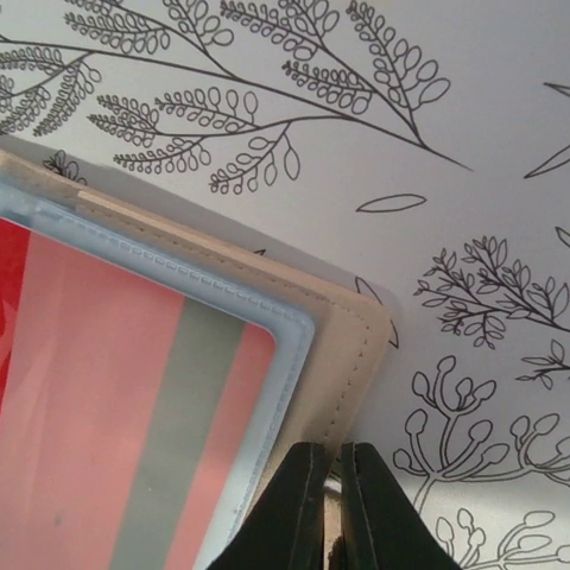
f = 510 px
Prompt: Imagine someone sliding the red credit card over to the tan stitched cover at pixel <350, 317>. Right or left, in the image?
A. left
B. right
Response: B

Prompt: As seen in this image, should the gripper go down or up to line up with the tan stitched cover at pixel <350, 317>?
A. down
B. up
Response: B

